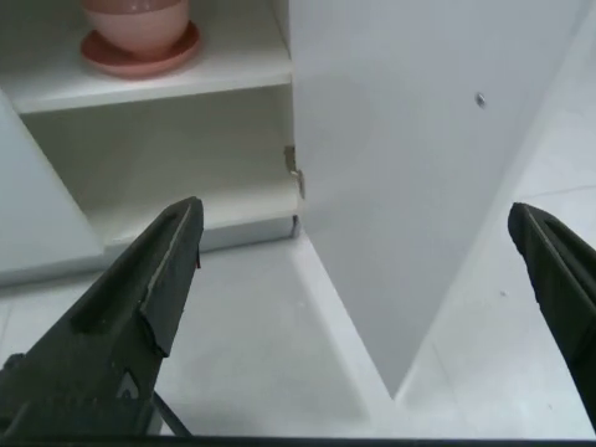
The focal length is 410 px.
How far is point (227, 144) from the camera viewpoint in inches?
36.26

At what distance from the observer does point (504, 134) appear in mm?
232

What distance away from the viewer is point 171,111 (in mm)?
1000

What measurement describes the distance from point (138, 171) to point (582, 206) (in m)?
1.054

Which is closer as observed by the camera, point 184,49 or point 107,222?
point 184,49

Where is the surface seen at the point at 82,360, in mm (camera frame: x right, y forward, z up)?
(-37, 72, -24)

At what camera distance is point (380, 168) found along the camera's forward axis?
0.406 metres

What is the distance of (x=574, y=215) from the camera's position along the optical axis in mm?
943

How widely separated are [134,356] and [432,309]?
35.6 centimetres

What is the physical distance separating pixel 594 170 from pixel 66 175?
50.87 inches

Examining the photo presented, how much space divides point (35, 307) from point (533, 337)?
98.2 centimetres

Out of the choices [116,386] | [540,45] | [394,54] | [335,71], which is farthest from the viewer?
[335,71]

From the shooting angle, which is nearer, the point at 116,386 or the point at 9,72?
the point at 116,386

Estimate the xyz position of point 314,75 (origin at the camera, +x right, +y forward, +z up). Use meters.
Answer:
(0.021, 0.507, 0.186)

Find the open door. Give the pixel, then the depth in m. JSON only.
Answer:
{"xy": [430, 149], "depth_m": 0.311}

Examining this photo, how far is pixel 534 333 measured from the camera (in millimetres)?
760

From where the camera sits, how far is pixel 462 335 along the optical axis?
76.2 cm

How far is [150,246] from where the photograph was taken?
0.329 feet
